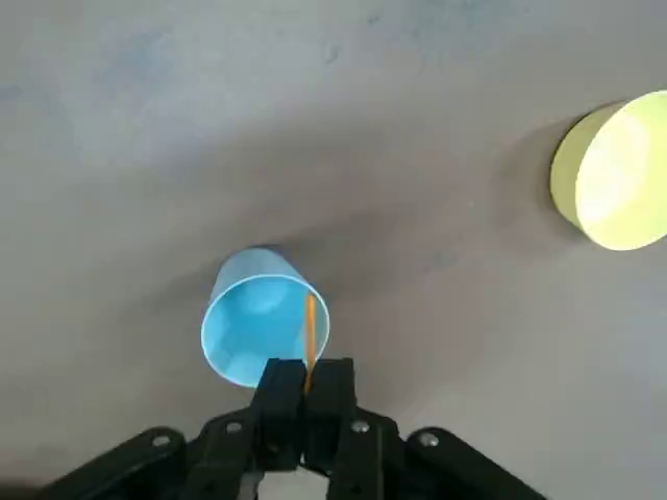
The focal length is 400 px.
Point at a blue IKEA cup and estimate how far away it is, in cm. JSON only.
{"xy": [253, 323], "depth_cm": 30.8}
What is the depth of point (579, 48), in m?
0.305
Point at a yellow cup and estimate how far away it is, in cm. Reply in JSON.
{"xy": [610, 160], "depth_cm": 34.0}
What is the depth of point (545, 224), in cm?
35.1
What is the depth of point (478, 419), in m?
0.414
